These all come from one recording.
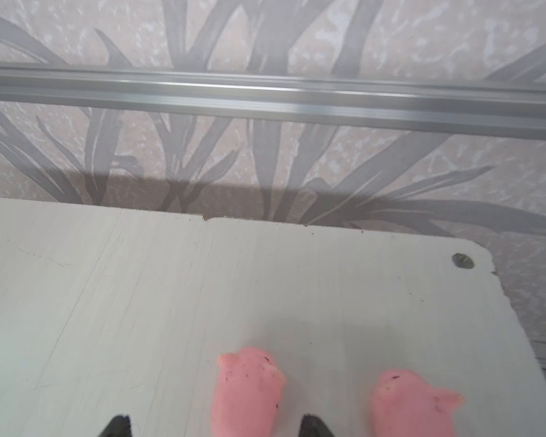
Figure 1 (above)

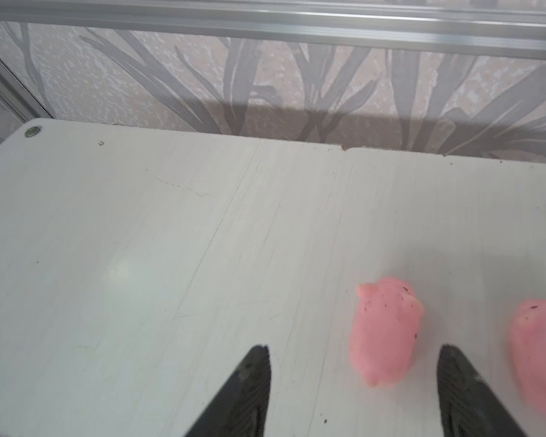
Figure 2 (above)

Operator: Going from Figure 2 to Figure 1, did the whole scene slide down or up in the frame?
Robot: Down.
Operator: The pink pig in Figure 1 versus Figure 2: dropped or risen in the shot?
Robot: Dropped.
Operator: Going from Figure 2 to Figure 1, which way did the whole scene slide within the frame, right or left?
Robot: Left.
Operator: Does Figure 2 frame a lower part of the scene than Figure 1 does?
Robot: Yes.
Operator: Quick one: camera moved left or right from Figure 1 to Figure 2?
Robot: Left.
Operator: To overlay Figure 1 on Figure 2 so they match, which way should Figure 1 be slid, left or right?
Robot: Right.
